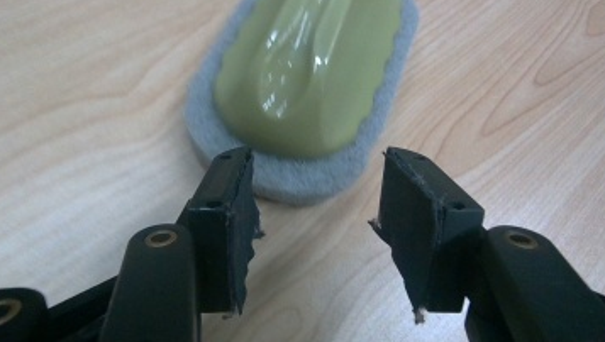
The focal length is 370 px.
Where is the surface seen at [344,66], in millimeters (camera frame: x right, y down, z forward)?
(16, -39, 139)

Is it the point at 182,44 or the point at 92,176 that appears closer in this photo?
the point at 92,176

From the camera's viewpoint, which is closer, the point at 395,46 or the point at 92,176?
the point at 92,176

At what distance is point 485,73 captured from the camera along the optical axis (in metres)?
0.196

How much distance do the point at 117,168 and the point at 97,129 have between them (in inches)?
0.83

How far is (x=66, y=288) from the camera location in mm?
128

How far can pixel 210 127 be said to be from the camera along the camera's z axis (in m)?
0.136

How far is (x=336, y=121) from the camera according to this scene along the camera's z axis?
0.134m

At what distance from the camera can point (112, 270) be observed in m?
0.133

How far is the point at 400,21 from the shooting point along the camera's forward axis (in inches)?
6.76

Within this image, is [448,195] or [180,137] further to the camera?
[180,137]

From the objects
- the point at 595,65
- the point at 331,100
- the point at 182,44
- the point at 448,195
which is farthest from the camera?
the point at 595,65

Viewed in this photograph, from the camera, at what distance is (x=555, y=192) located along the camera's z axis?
17.4 centimetres

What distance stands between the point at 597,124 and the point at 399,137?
108 millimetres

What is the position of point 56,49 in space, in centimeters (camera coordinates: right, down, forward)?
(-11.5, -5.7, 16.5)

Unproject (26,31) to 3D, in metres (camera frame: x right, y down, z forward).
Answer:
(-0.131, -0.066, 0.166)

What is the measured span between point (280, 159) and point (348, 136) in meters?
0.027

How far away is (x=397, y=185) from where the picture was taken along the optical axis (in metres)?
0.094

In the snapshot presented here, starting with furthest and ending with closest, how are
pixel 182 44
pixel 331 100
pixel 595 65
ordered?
pixel 595 65 > pixel 182 44 > pixel 331 100

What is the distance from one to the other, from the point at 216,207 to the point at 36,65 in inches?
5.69

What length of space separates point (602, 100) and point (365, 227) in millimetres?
153

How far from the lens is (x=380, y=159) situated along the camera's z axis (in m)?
0.168

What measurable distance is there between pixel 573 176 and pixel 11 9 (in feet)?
0.925
